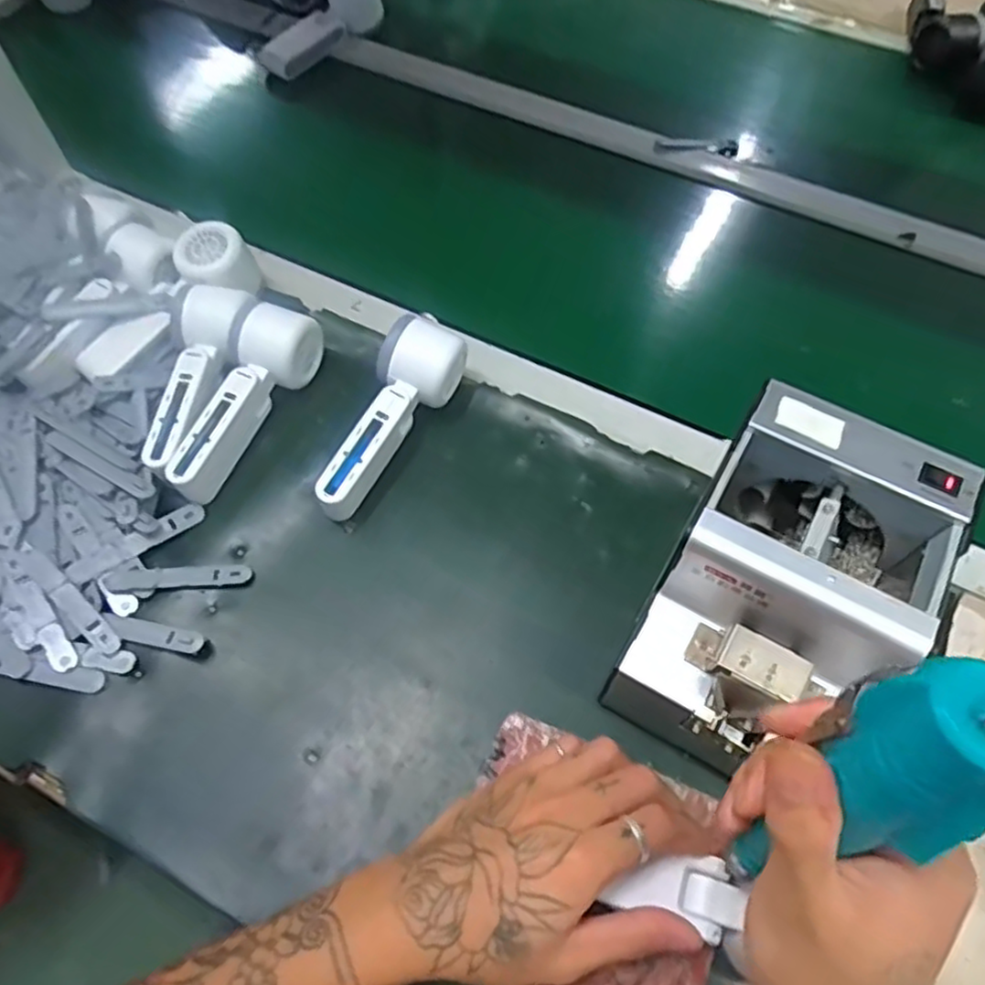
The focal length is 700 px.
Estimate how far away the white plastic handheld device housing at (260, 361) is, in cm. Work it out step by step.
Edges: (291, 309), (202, 504)
Actual size ≈ 16.2 cm
Size in the image = √((291 − 202)² + (504 − 309)²) = 214 px
Distance = focal length × actual size ÷ size in the image = 700 × 16.2 ÷ 214 = 53.0 cm
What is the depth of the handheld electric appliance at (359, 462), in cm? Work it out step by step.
Edges: (440, 323), (340, 523)
Actual size ≈ 16.7 cm
Size in the image = √((440 − 340)² + (523 − 323)²) = 224 px
Distance = focal length × actual size ÷ size in the image = 700 × 16.7 ÷ 224 = 52.2 cm
